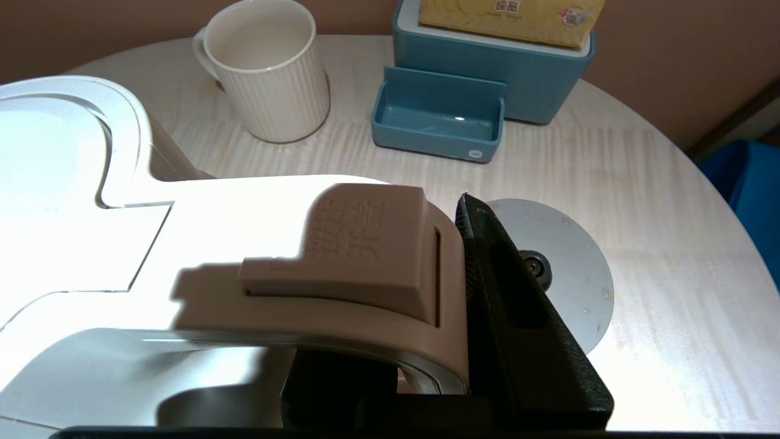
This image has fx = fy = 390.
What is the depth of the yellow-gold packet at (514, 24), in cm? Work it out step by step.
Physical span ≈ 13.6 cm
Edges: (419, 24), (594, 24)
Apparent span = 594 - 419 = 175 px
Depth = focal length · physical span / apparent span = 390 · 13.6 / 175 = 30.3 cm
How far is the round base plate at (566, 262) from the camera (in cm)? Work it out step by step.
Physical span ≈ 12.1 cm
Edges: (525, 199), (608, 325)
Apparent span = √((608 - 525)² + (325 - 199)²) = 151 px
Depth = focal length · physical span / apparent span = 390 · 12.1 / 151 = 31.3 cm
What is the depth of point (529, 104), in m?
0.370
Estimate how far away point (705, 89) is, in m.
0.557
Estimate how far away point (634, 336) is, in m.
0.300
